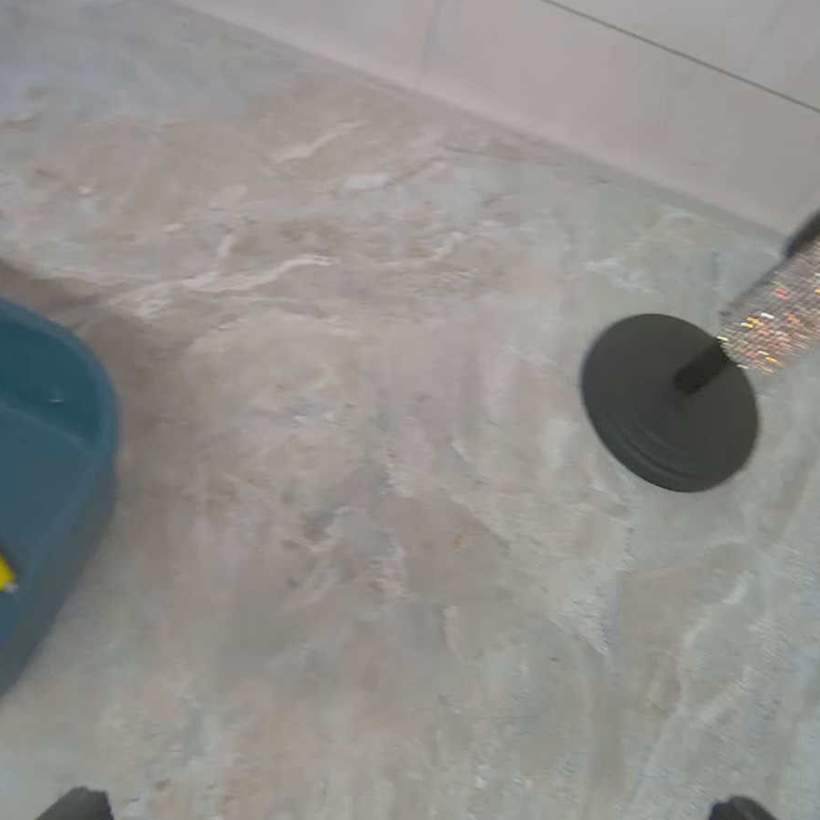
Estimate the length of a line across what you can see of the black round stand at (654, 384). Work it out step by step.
Actual size ≈ 11.1 cm
Endpoints: (608, 328), (729, 475)
Size in the image = sqrt((729 - 608)^2 + (475 - 328)^2) = 190 px
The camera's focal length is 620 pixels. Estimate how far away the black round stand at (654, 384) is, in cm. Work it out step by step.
Distance from the camera = focal length * actual size / size in the image = 620 * 11.1 / 190 = 36.2 cm
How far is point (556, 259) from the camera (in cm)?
43.2
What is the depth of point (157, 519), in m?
0.299
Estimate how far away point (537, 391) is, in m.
0.380
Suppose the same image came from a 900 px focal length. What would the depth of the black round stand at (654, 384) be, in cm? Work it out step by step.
Distance from the camera = focal length * actual size / size in the image = 900 * 11.1 / 190 = 52.6 cm
